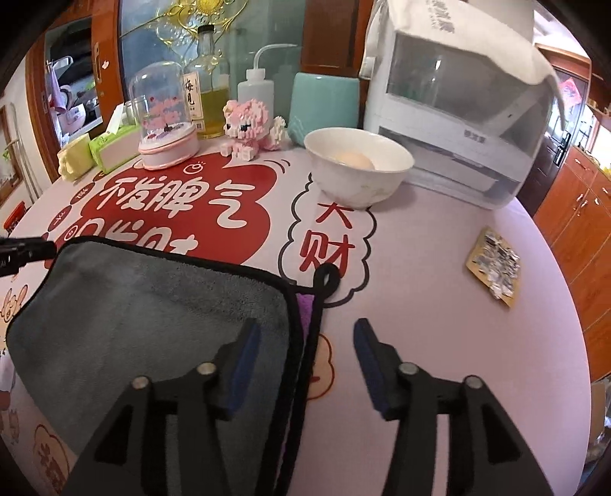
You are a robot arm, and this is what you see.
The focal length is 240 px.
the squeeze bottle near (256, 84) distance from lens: 291 millimetres.
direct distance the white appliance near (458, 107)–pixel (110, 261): 417 millimetres.
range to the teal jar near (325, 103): 275 millimetres.
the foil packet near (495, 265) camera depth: 198 millimetres.
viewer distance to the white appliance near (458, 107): 187 millimetres.
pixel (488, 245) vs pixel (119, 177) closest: Pixel (488, 245).
